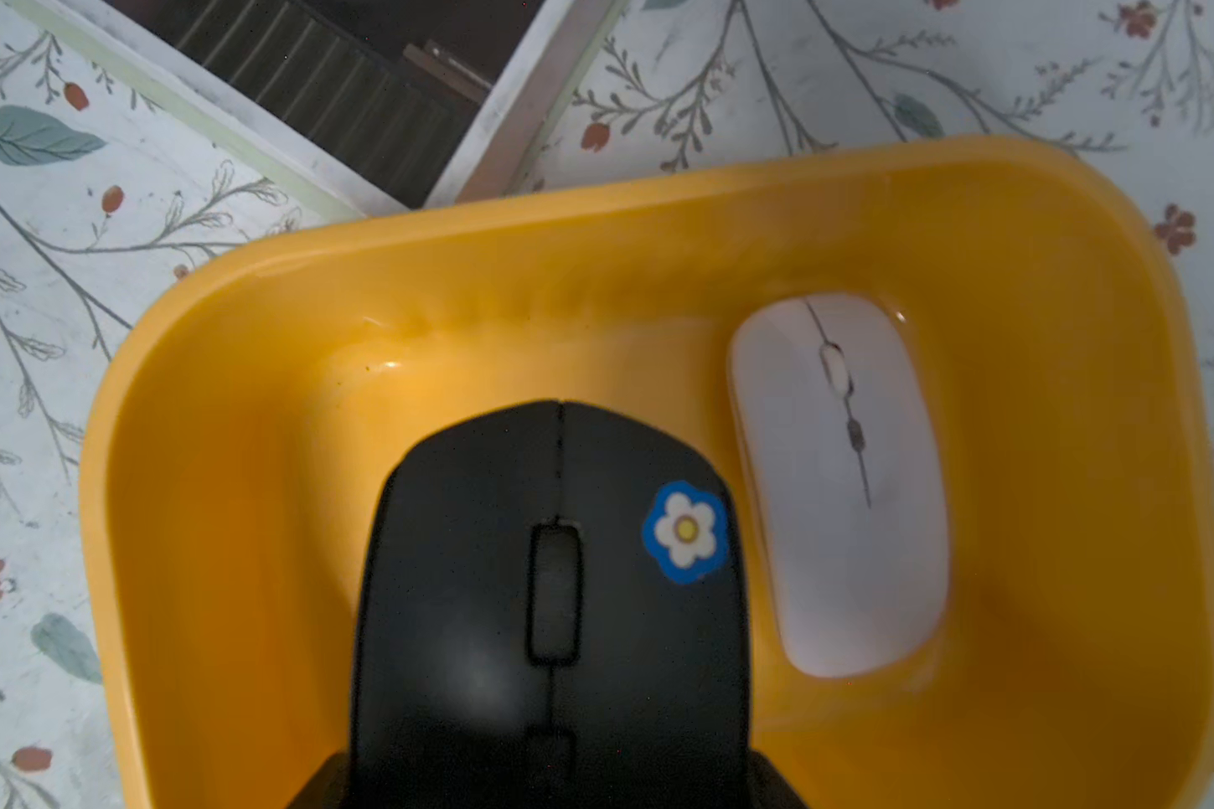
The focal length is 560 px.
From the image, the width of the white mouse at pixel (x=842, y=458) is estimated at 5.6 cm.
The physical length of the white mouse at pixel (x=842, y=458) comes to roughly 11.1 cm.
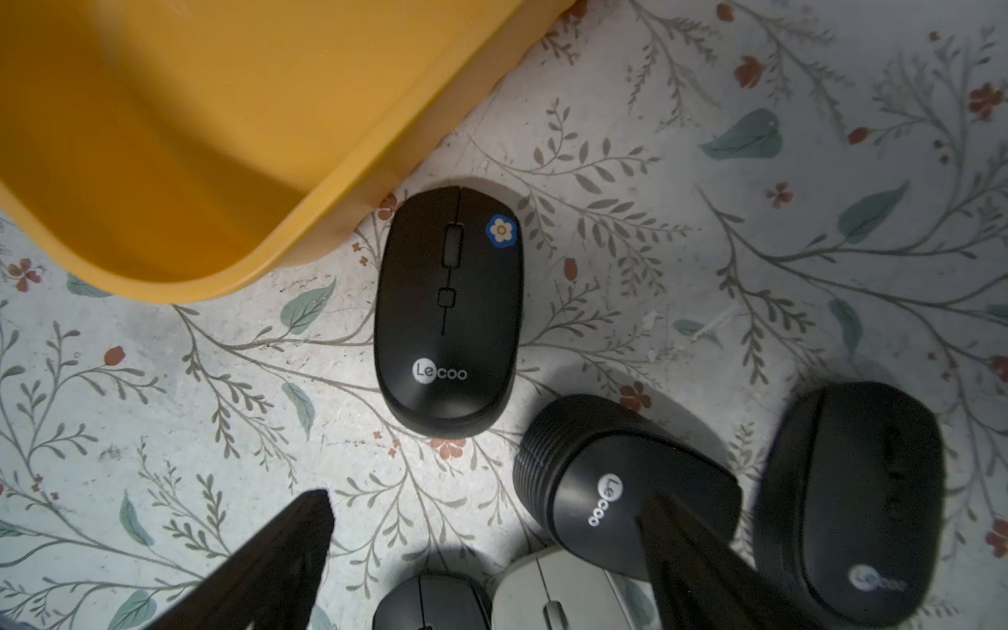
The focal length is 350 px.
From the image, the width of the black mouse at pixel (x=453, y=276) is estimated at 5.7 cm.
